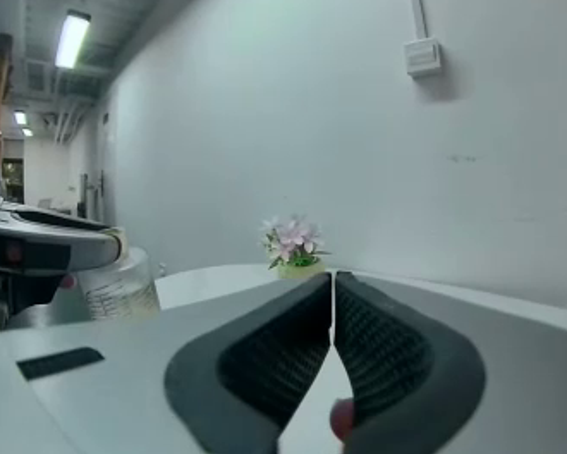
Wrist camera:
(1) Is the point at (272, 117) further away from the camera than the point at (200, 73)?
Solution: No
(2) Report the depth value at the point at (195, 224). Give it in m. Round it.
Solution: It's about 1.4 m away.
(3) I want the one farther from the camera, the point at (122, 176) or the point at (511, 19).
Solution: The point at (122, 176) sits farther back.
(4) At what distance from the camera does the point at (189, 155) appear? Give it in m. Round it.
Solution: That's 1.3 m.
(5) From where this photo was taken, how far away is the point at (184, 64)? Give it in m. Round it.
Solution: Roughly 1.3 m.
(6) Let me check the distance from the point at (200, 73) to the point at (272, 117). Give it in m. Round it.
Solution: 0.6 m or so.
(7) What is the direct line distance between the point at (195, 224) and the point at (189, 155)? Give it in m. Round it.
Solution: That's roughly 0.4 m.
